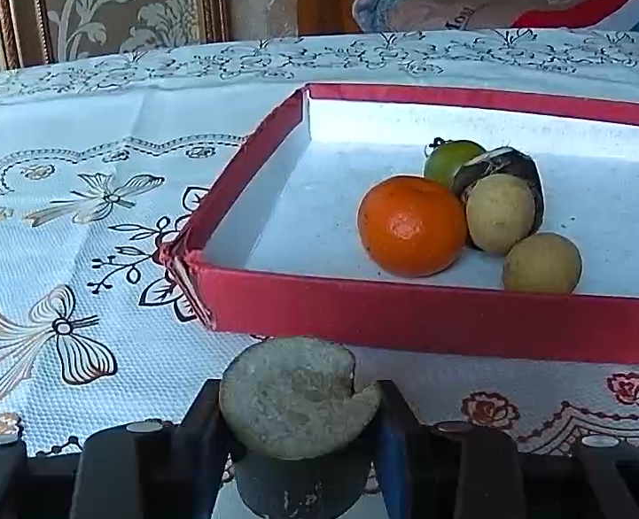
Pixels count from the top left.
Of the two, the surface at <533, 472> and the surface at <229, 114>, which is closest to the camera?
The nearer one is the surface at <533, 472>.
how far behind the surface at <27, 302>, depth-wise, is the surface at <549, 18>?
That's about 870 mm.
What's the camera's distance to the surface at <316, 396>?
135 mm.
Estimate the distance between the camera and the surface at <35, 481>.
I'd estimate 90 mm.
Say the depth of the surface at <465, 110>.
Maybe 368 mm.
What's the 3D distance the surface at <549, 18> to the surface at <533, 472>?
About 1212 mm.
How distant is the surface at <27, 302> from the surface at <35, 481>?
Roughly 191 mm in a straight line.
